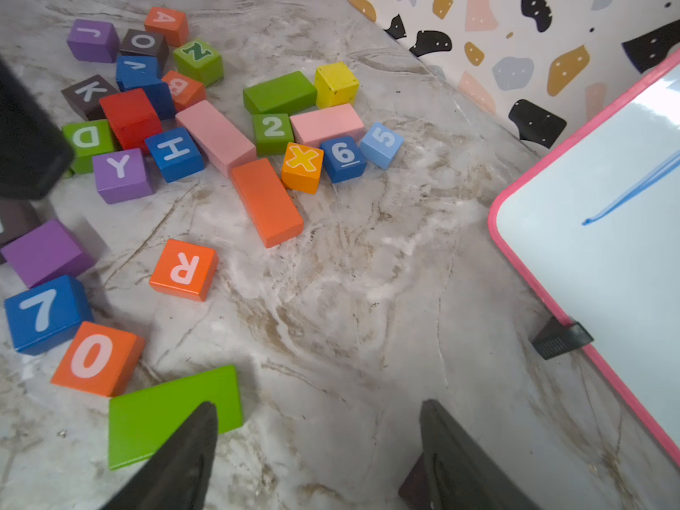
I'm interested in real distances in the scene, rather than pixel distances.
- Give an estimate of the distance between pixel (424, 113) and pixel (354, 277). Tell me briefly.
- About 194 mm apart.
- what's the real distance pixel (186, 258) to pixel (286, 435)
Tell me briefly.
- About 112 mm apart.
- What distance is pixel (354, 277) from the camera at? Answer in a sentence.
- It's about 206 mm away.
